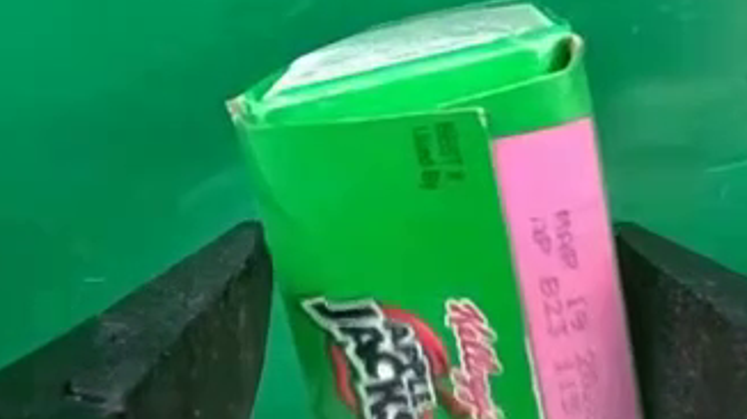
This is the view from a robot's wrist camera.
**In a straight line, how far is the upright green cereal box at (422, 278) from the fingertips in cm? Leave out the unit.**
2.3

